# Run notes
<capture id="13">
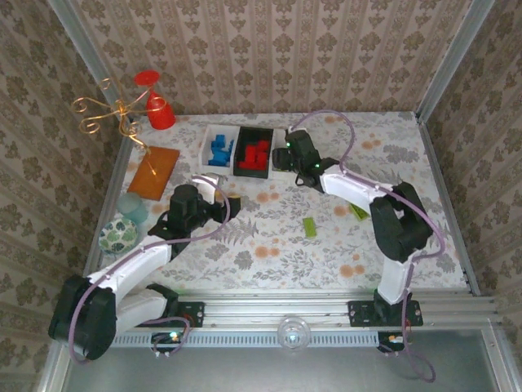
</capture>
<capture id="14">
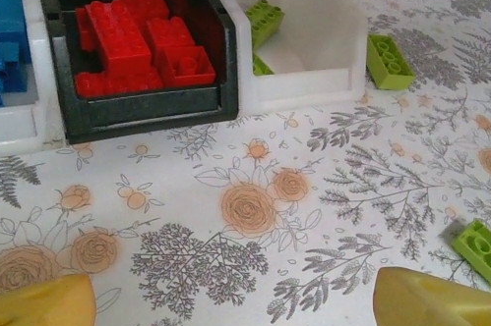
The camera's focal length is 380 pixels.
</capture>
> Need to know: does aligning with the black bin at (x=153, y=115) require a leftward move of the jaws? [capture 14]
yes
